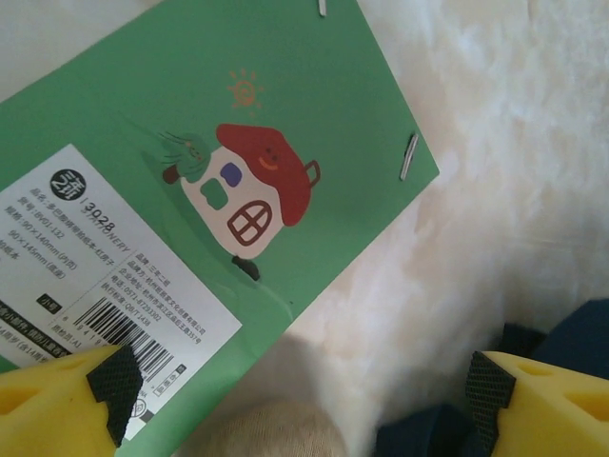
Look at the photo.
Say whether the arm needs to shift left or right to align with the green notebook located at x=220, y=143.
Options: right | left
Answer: left
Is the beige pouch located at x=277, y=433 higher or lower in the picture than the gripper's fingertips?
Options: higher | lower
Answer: lower
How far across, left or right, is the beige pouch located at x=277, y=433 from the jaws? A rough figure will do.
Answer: left by 7 mm
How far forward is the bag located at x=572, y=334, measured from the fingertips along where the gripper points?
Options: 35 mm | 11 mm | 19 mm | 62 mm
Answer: 62 mm
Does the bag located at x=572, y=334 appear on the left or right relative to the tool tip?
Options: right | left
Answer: right
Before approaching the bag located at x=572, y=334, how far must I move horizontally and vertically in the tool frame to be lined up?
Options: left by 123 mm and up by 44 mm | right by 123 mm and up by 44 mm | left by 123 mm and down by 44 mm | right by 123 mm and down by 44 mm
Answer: right by 123 mm and down by 44 mm
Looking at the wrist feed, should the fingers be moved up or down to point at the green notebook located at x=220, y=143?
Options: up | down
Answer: up
